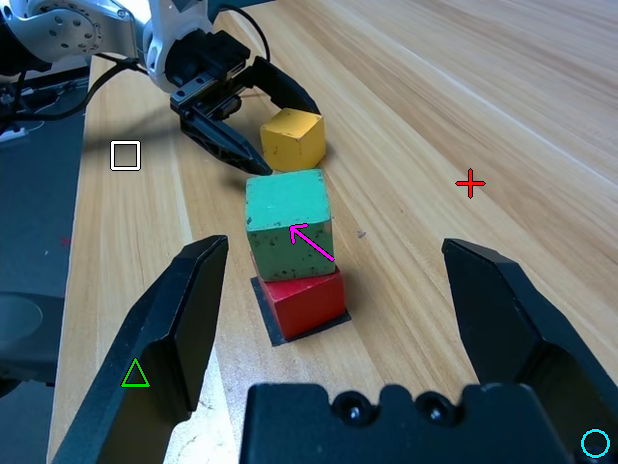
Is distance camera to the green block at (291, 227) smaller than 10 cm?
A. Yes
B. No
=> B
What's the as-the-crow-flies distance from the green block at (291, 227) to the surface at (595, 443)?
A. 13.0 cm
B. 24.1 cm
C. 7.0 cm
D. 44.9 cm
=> A
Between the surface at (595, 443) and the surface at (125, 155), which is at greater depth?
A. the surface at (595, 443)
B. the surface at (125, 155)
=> B
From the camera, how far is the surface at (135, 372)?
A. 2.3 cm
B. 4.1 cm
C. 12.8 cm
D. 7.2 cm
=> D
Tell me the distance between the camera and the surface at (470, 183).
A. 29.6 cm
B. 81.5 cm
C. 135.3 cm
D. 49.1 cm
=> A
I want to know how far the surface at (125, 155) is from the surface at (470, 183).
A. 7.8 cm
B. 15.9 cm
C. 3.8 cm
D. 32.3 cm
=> D
